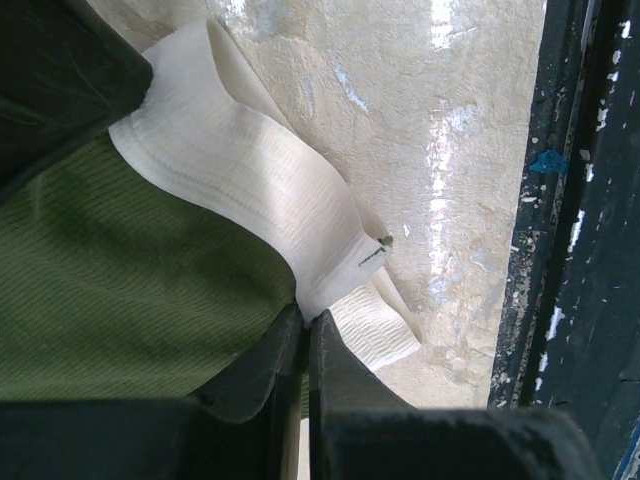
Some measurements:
> What is the depth value of pixel [170, 311], in mm? Reply in plain English.
The camera is 163 millimetres from pixel [170, 311].
> Taking depth into account, what's the distance between pixel [276, 77] and pixel [151, 258], in mm? Reply in plain English.
Around 76 millimetres.
> ok so pixel [630, 349] and pixel [276, 77], which one is further away from the camera in this shot
Reply in plain English.
That's pixel [630, 349].
